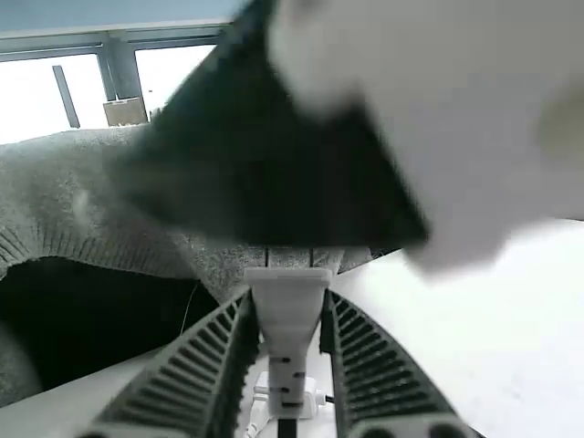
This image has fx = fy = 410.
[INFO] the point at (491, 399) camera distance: 11.4in
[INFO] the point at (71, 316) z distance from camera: 16.7in
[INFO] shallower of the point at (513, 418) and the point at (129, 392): The point at (129, 392)
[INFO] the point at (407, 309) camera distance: 15.8in
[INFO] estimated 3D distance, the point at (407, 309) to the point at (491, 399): 4.8in
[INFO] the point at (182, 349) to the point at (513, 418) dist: 10.6in
